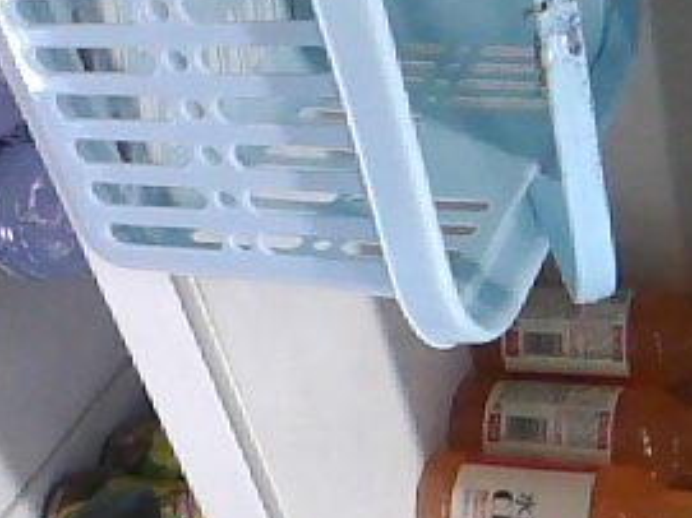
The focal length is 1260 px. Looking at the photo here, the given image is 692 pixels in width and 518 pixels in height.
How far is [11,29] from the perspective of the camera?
408mm

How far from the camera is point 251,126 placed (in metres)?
0.383

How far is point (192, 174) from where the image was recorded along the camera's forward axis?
0.408m

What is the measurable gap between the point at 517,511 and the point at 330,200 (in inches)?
15.05

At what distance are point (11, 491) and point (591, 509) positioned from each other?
0.428m

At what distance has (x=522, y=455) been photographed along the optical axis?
0.751 metres

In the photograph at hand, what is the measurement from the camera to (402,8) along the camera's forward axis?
58.2 centimetres

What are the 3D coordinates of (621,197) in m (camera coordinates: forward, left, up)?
(0.827, -0.183, 0.041)

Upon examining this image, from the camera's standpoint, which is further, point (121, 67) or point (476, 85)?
point (476, 85)

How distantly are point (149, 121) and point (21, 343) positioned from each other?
55.8 cm

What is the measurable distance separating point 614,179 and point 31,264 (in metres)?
0.371

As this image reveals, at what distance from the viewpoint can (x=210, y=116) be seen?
15.36 inches

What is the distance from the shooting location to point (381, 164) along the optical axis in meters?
0.346

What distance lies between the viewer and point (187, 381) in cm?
57.5

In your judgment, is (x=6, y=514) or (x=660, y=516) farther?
(x=6, y=514)

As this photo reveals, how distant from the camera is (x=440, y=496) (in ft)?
2.438

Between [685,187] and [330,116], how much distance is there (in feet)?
1.666

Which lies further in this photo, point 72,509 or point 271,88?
point 72,509

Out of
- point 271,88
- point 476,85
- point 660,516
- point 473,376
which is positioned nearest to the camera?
point 271,88

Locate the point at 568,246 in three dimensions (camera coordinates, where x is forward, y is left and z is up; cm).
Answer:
(43.2, -7.7, 0.4)

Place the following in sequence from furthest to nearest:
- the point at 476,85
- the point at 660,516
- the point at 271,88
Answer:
the point at 660,516 > the point at 476,85 > the point at 271,88

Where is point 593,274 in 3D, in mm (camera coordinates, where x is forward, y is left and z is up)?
(430, -86, -6)

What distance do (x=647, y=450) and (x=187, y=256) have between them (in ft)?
1.271
